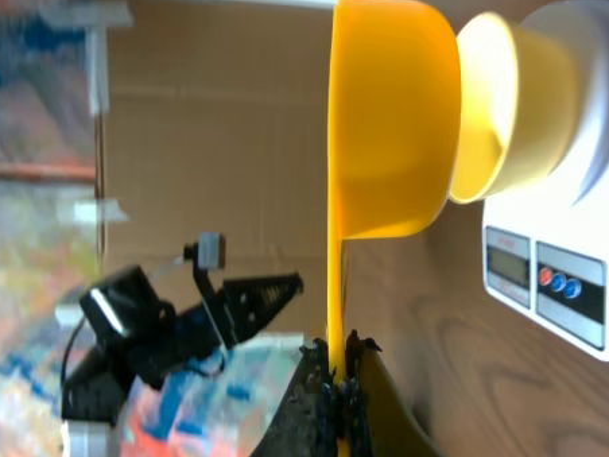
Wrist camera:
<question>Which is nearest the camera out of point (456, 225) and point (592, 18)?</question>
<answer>point (592, 18)</answer>
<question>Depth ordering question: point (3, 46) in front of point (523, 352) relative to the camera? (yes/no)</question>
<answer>no</answer>
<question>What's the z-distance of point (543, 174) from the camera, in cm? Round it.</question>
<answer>26 cm</answer>
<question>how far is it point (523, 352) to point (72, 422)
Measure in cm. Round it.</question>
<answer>46 cm</answer>
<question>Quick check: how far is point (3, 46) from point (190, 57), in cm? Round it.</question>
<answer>42 cm</answer>
